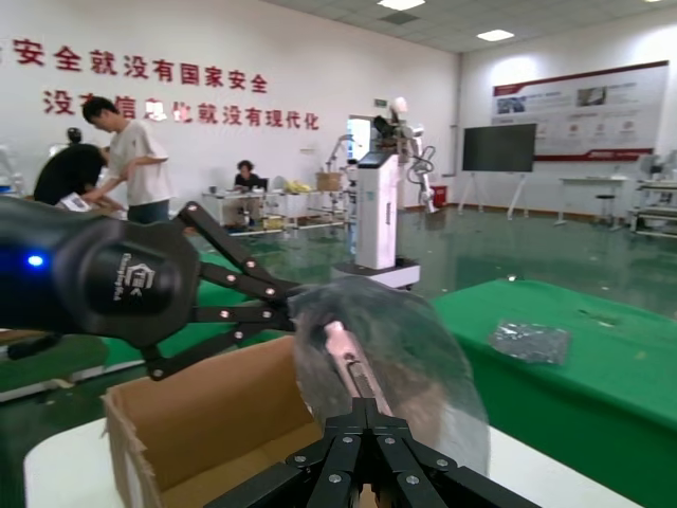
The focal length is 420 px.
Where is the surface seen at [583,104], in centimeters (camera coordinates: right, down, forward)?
(389.5, -245.0, 658.7)

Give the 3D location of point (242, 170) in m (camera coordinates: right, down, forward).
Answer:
(-1.390, -1.218, 5.880)

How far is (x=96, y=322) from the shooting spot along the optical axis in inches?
9.15

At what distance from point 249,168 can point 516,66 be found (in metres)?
5.12

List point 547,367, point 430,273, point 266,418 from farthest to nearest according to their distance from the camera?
point 430,273 > point 547,367 > point 266,418

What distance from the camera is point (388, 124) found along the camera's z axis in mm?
3335

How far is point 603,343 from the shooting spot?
3.293ft

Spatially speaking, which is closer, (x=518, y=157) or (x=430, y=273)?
(x=430, y=273)

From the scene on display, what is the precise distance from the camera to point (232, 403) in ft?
1.88

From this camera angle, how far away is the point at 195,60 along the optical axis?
5.59 m

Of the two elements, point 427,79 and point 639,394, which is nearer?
point 639,394

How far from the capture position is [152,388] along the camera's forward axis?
0.51 metres

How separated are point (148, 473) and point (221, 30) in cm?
650.1

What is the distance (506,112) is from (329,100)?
10.807 ft

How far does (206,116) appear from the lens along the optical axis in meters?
5.78

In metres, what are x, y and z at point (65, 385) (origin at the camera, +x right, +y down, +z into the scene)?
(-1.466, 0.686, 2.180)

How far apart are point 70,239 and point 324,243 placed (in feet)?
17.42

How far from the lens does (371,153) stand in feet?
11.11

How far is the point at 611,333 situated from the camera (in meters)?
1.06

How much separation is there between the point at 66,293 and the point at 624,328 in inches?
49.85

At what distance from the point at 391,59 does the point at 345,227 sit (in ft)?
10.93

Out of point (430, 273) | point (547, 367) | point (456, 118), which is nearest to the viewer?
point (547, 367)

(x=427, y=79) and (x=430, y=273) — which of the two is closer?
(x=430, y=273)
